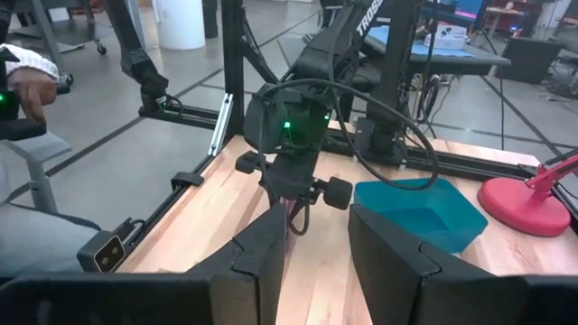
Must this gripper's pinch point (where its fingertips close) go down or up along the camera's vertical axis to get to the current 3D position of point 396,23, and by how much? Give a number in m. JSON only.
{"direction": "up", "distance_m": 0.270}

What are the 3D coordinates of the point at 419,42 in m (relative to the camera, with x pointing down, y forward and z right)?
(-0.438, 1.050, 0.466)

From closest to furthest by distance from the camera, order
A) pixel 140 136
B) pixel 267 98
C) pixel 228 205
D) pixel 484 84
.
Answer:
pixel 267 98 → pixel 228 205 → pixel 140 136 → pixel 484 84

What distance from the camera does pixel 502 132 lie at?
2682mm

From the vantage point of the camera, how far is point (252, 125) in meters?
0.361

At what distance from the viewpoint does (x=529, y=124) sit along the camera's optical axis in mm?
2869

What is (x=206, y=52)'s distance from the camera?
386.9 cm

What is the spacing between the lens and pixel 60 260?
48.8 centimetres

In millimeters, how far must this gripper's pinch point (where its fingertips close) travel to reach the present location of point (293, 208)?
329

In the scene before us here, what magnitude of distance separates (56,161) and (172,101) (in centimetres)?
161.7

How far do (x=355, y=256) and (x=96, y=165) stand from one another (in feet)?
7.165

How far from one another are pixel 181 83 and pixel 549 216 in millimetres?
3003

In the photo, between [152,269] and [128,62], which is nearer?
[152,269]

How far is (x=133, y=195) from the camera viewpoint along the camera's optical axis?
5.502ft

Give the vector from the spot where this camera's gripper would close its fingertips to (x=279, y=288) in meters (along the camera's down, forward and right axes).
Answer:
(0.020, -0.019, -0.014)

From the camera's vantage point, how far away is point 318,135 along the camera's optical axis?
1.320 ft

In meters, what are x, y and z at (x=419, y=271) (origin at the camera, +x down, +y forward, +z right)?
(0.022, 0.060, 0.027)

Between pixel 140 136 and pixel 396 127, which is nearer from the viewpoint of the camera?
pixel 396 127

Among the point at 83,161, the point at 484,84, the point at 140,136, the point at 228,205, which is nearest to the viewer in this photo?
the point at 228,205

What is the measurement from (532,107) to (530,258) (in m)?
3.671

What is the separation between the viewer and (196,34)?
147.70 inches

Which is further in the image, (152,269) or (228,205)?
(228,205)

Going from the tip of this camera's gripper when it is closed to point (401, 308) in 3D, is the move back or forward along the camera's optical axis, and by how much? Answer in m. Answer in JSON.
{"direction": "back", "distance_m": 0.042}

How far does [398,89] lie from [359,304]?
406mm

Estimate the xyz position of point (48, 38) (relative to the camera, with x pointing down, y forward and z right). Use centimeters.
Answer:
(-120.9, 278.7, -231.8)

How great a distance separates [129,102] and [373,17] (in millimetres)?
2776

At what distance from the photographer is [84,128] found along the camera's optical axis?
224.2cm
